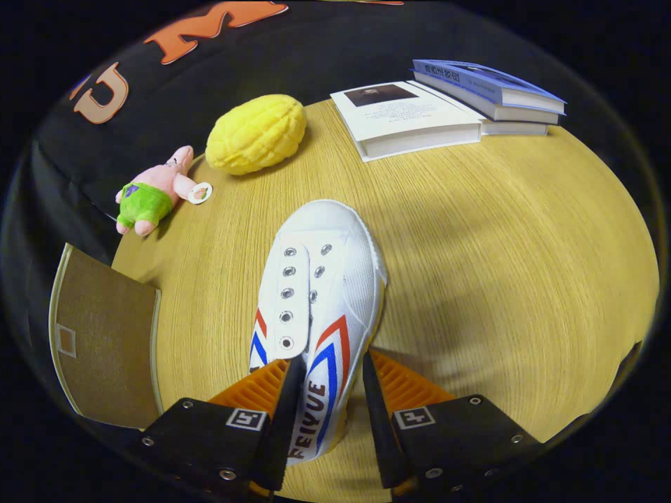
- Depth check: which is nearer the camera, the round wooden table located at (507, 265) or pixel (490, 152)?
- the round wooden table located at (507, 265)
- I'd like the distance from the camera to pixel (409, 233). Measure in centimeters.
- 17.3 cm
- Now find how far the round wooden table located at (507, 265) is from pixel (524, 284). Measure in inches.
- 0.9 in
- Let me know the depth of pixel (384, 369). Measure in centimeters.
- 10.4 cm
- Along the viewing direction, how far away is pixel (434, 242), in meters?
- 0.163 m
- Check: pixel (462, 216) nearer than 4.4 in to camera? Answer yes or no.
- no
